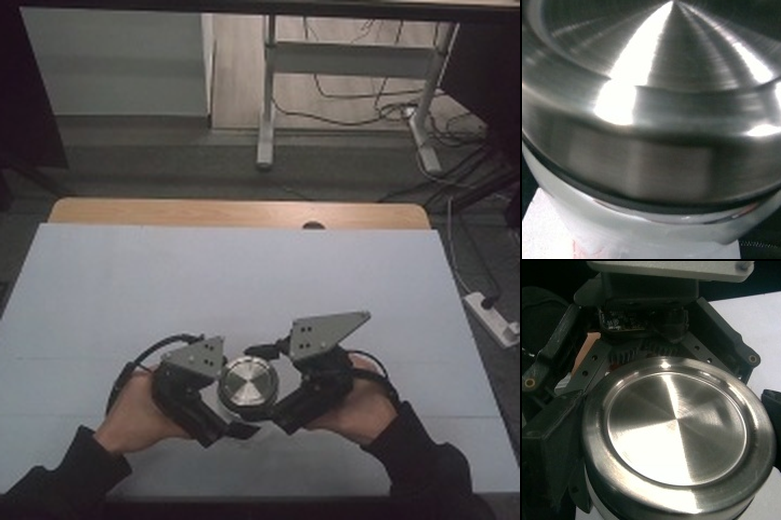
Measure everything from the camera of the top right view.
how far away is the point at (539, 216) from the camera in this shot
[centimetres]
about 17.3 centimeters
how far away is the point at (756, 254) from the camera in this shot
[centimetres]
about 19.1 centimeters
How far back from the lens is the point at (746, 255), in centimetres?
about 18.9 centimeters
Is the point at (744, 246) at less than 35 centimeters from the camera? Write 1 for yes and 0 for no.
1
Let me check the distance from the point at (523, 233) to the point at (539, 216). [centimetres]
about 1.4 centimeters
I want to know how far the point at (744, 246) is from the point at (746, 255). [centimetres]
about 0.6 centimeters
